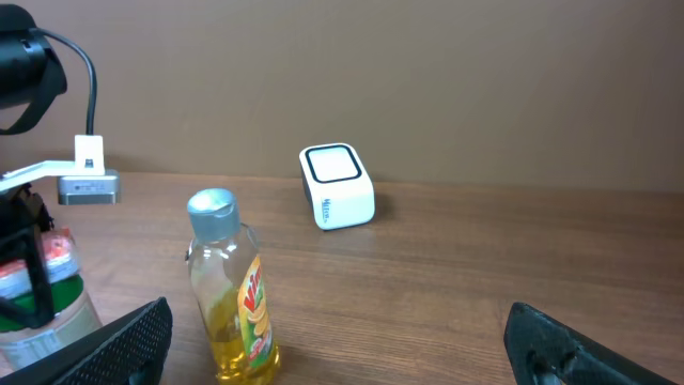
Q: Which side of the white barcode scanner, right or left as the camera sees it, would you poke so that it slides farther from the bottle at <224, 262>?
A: Left.
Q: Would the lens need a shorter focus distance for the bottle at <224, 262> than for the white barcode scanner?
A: Yes.
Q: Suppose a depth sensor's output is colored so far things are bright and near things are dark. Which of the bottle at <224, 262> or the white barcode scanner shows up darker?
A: The bottle.
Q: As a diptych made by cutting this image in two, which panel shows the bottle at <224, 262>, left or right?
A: Left.
